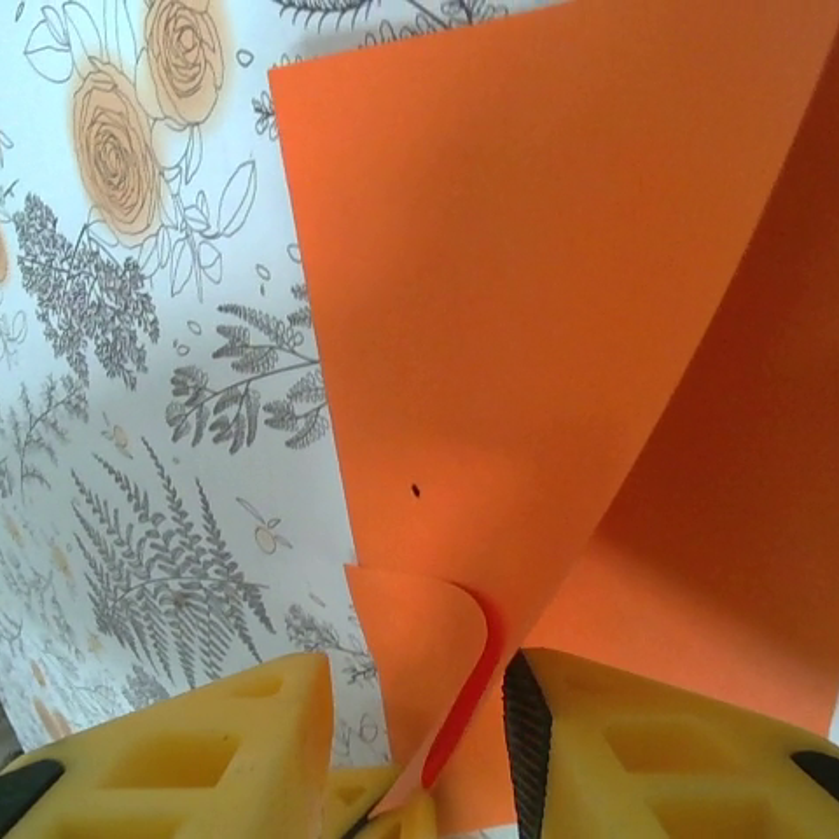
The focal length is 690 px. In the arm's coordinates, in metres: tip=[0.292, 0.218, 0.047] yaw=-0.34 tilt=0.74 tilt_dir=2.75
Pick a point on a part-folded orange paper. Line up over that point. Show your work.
Part-folded orange paper: at (612, 231)
Going straight down, the gripper lands at: (558, 565)
Gap right in the picture ~ 0.005 m
Gap up in the picture ~ 0.056 m
Picture right, in the arm's axes = (cos(yaw), sin(yaw)) = (cos(-0.34), sin(-0.34)) = (0.943, -0.333)
Picture up, in the arm's axes = (-sin(yaw), cos(yaw)) = (0.333, 0.943)
Move = gap right * picture right + gap up * picture up = 0.005 * (0.943, -0.333) + 0.056 * (0.333, 0.943) = (0.023, 0.051) m
Goal = tip + move = (0.292, 0.218) + (0.023, 0.051) = (0.315, 0.269) m
Distance to move = sqrt(0.023**2 + 0.051**2) = 0.056 m
Already lined up (within 0.02 m)? 0.056 >= 0.02, so no
